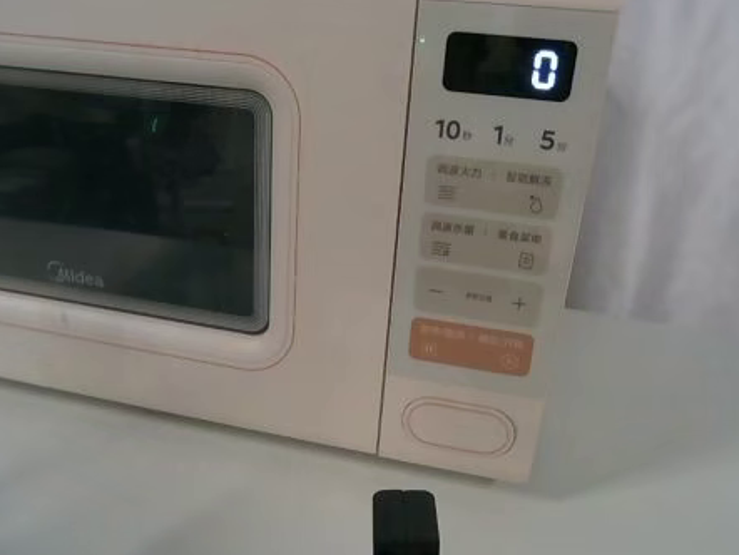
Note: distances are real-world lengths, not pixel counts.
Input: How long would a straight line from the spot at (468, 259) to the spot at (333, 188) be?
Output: 7.0 cm
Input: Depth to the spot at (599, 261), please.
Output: 64.9 cm
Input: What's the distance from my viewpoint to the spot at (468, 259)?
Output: 30.2 cm
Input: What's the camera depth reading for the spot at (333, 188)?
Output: 30.5 cm
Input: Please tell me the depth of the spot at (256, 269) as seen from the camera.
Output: 33.5 cm
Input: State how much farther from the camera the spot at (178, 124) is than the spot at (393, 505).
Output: 15.6 cm
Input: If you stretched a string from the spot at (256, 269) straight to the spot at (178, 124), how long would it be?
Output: 8.0 cm
